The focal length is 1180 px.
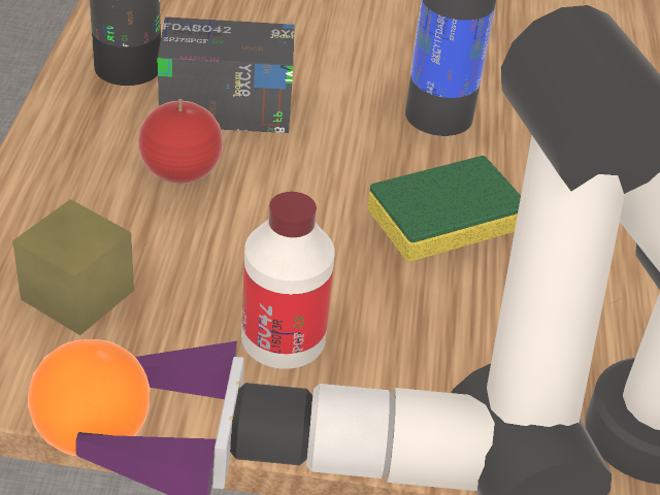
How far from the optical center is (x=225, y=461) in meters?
0.573

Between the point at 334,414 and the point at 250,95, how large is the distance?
0.443 meters

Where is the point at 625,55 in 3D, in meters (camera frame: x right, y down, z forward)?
(0.135, -0.088, 0.544)

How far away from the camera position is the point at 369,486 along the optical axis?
0.746 meters

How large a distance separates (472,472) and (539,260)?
0.113 meters

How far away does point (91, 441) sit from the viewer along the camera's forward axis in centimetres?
57.6

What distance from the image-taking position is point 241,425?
1.943 feet

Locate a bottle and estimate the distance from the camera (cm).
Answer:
(287, 285), 75.6 cm

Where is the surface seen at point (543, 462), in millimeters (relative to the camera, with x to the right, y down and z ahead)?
(103, 103, 572)

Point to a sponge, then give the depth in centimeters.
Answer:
[444,207], 90.9 centimeters

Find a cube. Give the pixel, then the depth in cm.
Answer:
[74, 266], 78.7 cm

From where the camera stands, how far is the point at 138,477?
57.0cm

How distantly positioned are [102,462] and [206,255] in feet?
1.076

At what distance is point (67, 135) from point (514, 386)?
20.77 inches

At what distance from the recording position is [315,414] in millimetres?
596

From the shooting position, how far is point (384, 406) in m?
0.599

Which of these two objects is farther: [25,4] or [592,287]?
[25,4]

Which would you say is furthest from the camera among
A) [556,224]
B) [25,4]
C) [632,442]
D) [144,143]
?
[25,4]

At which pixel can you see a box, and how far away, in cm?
[229, 70], 96.3 cm

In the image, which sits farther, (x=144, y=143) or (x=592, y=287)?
(x=144, y=143)

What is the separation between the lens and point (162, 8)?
1.139m
